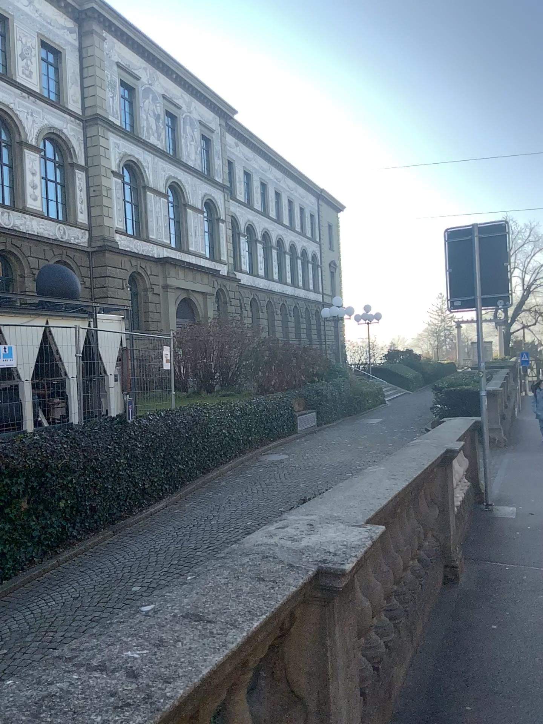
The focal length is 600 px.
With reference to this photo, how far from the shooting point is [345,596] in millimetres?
1978

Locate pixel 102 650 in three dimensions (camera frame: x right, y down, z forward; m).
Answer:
(-0.33, 0.58, 1.17)

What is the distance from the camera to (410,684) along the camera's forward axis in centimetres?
311

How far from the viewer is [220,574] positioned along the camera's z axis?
1.64m

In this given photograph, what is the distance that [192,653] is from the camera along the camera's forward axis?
1191 millimetres

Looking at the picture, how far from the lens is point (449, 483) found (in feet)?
15.9

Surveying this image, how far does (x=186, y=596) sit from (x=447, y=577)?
3.74 metres

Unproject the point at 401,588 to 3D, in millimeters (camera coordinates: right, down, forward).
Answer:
(776, 1383, 3543)

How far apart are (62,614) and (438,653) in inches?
107

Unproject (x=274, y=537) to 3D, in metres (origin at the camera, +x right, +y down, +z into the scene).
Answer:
(0.01, 0.61, 2.00)

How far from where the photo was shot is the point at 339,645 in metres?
2.00

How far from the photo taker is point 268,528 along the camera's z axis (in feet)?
6.89

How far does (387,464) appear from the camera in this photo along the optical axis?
3.62 m

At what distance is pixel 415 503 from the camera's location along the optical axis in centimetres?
405
